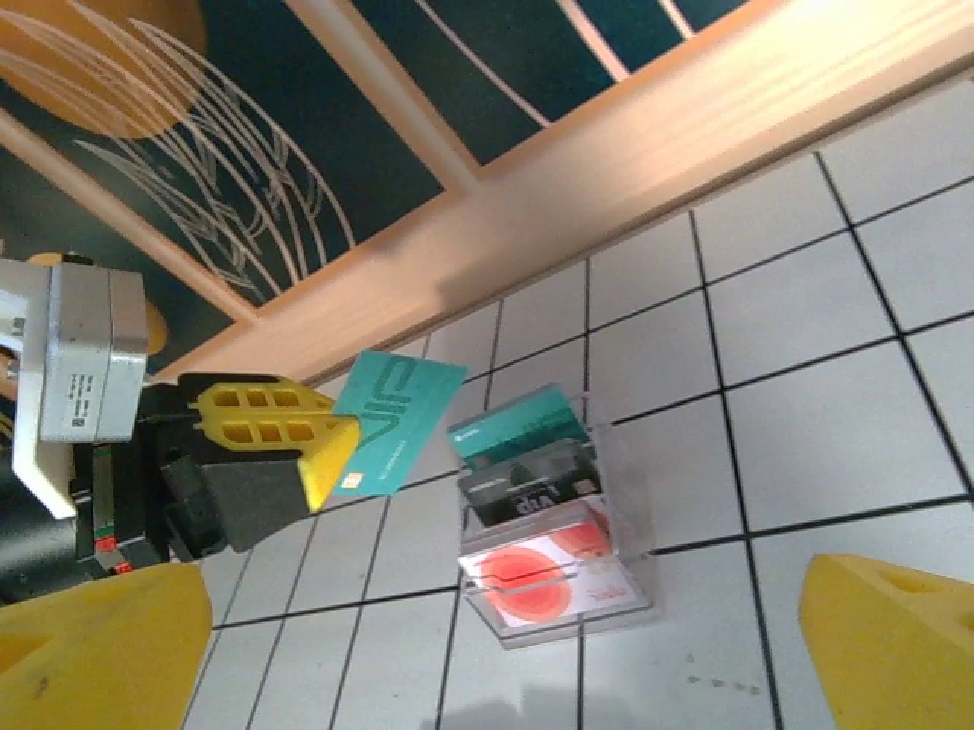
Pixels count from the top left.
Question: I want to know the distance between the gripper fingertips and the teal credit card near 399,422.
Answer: 18.2 centimeters.

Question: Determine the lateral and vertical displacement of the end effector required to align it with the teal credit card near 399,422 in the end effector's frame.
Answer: Left: 4.2 centimeters; down: 6.9 centimeters.

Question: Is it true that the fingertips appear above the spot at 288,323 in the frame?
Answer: No.

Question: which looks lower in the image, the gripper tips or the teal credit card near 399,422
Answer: The gripper tips.

